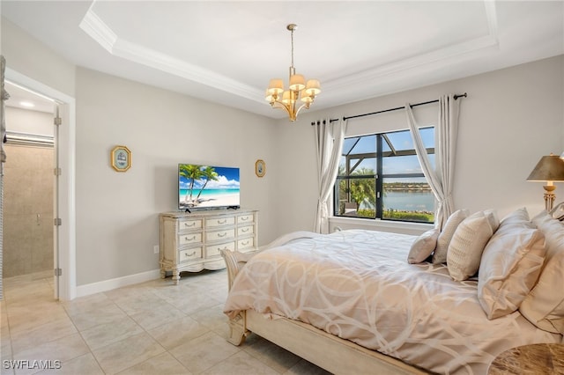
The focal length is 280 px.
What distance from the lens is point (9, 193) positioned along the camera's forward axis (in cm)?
428

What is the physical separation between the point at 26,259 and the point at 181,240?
264 centimetres

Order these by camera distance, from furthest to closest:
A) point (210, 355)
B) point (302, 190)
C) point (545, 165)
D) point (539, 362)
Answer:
point (302, 190), point (545, 165), point (210, 355), point (539, 362)

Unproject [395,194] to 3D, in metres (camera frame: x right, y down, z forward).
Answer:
(1.86, 0.11, 4.58)

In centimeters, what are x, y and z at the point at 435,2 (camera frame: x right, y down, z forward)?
(139, -168, 253)

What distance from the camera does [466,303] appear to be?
1378 millimetres

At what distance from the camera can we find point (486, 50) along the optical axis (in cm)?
316

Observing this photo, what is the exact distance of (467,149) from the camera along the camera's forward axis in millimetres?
3748

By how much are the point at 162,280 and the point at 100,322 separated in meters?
1.30

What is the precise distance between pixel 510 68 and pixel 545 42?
562 mm

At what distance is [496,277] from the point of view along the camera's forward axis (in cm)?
130

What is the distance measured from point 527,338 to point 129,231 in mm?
4162

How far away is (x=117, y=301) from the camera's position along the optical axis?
3.25 metres

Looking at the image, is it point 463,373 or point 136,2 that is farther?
point 136,2

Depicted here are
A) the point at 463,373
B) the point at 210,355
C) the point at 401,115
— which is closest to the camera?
the point at 463,373

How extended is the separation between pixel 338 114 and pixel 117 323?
4.39 meters

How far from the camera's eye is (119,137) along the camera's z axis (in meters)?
3.79

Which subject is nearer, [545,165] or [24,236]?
[545,165]

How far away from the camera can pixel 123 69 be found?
352 centimetres

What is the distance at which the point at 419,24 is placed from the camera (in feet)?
9.39

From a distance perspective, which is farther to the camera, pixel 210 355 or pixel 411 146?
pixel 411 146

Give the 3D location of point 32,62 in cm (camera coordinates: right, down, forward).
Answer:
(-246, -123, 275)

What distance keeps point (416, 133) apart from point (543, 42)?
1601mm
